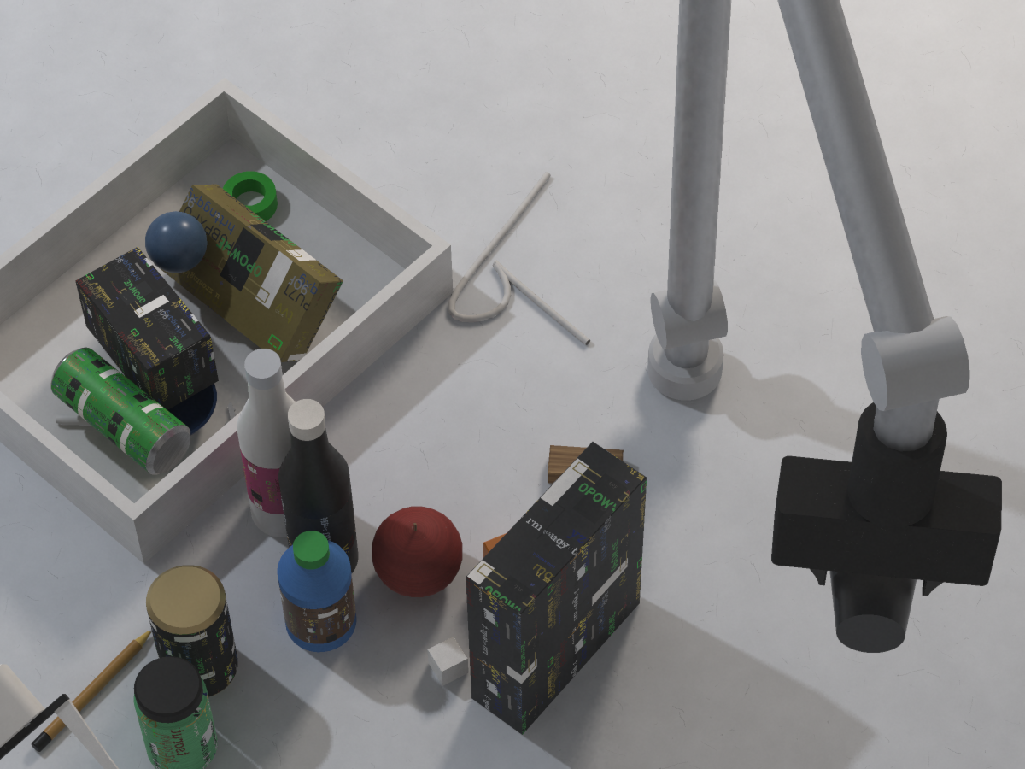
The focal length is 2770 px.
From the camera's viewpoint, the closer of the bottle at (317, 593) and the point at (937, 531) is the point at (937, 531).
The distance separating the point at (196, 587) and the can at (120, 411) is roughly 0.22 m.
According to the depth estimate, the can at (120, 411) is 2.45 m from the camera.
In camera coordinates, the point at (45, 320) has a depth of 2.60 m.
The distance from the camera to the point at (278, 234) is 2.56 m.
